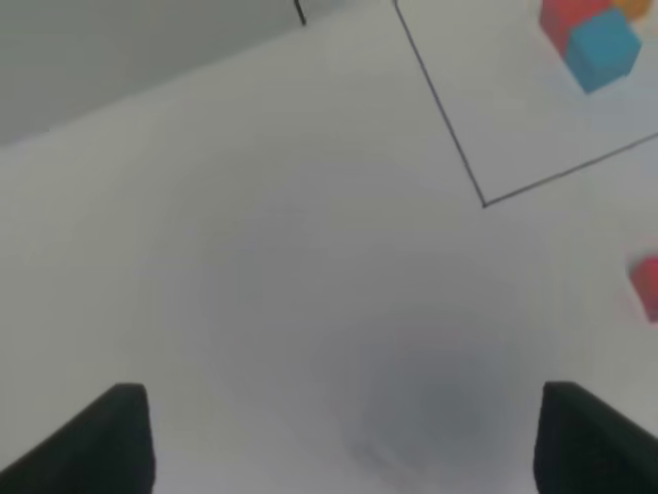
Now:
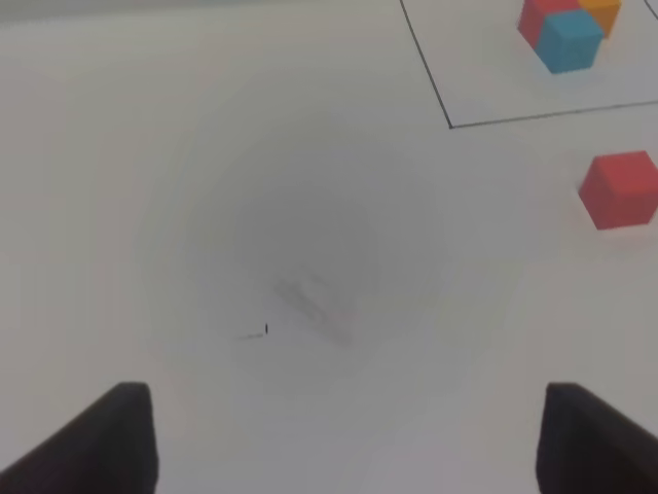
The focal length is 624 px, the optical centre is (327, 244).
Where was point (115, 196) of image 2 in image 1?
[199, 379]
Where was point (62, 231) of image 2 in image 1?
[167, 429]
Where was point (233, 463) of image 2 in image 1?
out of view
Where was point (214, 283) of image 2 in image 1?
[311, 467]
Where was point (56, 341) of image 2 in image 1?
out of view
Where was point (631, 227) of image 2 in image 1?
out of view
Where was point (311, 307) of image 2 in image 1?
[402, 481]
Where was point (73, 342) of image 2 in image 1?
out of view
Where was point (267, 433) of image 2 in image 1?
out of view
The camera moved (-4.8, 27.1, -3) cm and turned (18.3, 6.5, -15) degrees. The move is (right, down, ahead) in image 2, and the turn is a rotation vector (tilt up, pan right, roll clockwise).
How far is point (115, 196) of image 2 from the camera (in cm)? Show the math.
Same point in image 1: (199, 379)
Lens distortion: small
With the camera's turn undone = (199, 379) rotated by (-18.3, -6.5, 15) degrees = (37, 562)
Disparity in y = 562 - 196 = 366 px
Pixels from centre = 562 - 244 = 318 px
Depth = (focal length * move down - pixels from centre * move ahead) / disparity = (624 * 27.1 - 318 * (-3)) / 366 = (16910.4 - (-954)) / 366 = 17864.4 / 366 = 48.8 cm
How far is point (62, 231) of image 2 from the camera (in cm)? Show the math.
Same point in image 1: (167, 429)
Lens distortion: small
With the camera's turn undone = (167, 429) rotated by (-18.3, -6.5, 15) degrees = (-24, 618)
Disparity in y = 618 - 231 = 387 px
Pixels from centre = 618 - 244 = 374 px
Depth = (focal length * move down - pixels from centre * move ahead) / disparity = (624 * 27.1 - 374 * (-3)) / 387 = (16910.4 - (-1122)) / 387 = 18032.4 / 387 = 46.6 cm
